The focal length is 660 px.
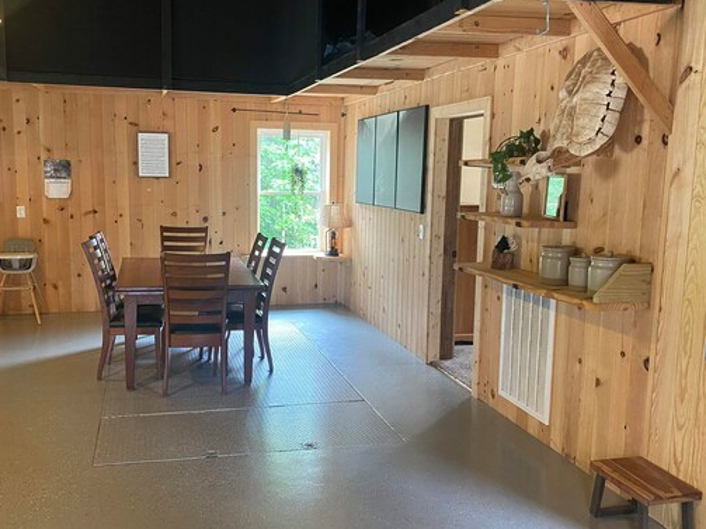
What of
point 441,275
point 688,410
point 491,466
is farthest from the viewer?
point 441,275

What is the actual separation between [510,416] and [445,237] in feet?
4.90

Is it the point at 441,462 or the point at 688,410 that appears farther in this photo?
the point at 441,462

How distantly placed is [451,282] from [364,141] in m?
1.97

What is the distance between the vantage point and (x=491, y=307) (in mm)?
4256

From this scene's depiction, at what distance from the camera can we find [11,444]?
351cm

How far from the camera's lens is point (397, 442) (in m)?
3.73

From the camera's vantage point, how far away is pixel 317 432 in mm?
3808

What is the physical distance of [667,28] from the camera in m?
2.80

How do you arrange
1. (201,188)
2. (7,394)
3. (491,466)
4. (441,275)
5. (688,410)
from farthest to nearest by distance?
1. (201,188)
2. (441,275)
3. (7,394)
4. (491,466)
5. (688,410)

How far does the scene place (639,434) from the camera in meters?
3.03

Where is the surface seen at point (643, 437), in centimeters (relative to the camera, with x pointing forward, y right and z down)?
(300, 129, 77)

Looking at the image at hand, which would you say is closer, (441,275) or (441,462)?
(441,462)

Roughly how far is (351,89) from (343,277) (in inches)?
89.5

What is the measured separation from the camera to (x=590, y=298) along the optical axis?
2.97 m

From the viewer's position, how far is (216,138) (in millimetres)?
6896

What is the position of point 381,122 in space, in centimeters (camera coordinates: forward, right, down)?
(594, 25, -129)

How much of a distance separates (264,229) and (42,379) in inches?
126

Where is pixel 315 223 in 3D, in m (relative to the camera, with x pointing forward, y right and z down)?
(7.42, -0.43, -0.46)

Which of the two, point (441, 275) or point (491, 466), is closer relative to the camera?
point (491, 466)

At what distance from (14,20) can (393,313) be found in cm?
398

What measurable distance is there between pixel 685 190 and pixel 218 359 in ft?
11.6

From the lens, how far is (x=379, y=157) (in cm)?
602
